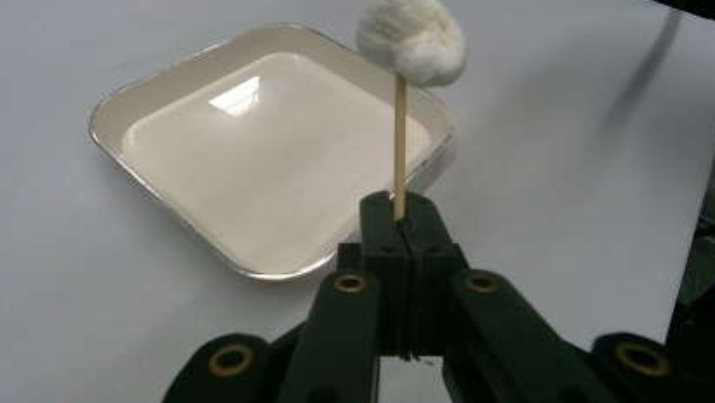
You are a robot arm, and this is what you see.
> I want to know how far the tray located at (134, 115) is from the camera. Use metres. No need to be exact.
0.21 m
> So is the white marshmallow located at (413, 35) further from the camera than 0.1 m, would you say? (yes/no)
No
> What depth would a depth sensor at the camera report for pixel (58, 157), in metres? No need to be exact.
0.19 m
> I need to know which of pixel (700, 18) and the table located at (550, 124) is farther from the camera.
Pixel (700, 18)
